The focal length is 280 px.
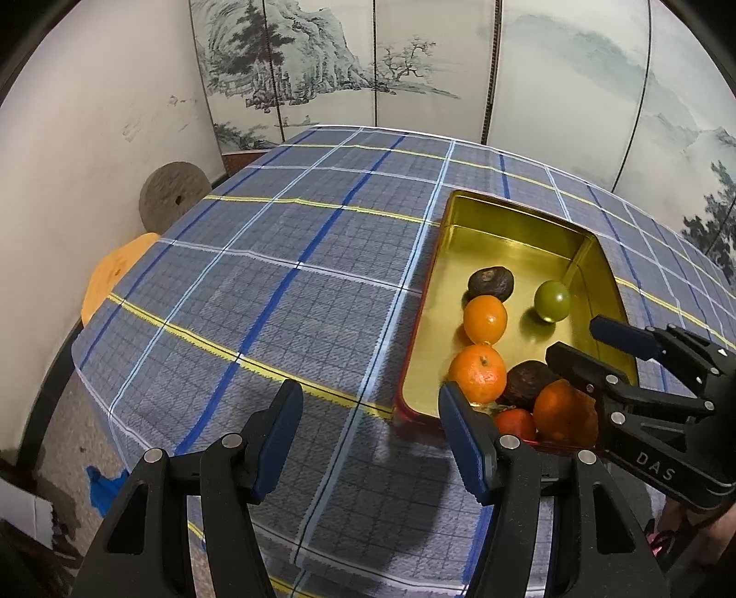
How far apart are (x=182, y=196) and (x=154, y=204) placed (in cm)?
18.0

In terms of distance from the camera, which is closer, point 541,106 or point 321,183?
point 321,183

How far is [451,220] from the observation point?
0.946 ft

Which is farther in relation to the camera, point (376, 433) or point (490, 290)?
point (490, 290)

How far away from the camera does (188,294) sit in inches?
9.87

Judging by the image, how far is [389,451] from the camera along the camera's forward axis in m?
0.165

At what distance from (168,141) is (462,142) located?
1470 mm

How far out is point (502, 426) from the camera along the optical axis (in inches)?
5.82

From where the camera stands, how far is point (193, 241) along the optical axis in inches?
12.01

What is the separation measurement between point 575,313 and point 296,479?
0.280 m

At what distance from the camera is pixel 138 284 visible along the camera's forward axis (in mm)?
264

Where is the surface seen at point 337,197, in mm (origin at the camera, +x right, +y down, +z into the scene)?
(-41, -148, 345)

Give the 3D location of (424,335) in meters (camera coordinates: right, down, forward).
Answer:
(0.043, 0.019, 0.215)

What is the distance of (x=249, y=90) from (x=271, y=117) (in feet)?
0.678

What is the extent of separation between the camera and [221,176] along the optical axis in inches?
57.85

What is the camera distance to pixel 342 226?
12.03 inches

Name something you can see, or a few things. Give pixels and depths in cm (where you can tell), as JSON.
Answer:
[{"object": "round stone disc", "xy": [173, 196], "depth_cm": 113.4}, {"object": "tin", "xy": [506, 226], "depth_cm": 27.4}, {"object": "orange stool", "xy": [115, 272]}, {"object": "blue plaid tablecloth", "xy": [276, 285], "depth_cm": 25.3}, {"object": "painted folding screen", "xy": [414, 69]}]

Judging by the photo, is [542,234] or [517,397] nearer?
[517,397]
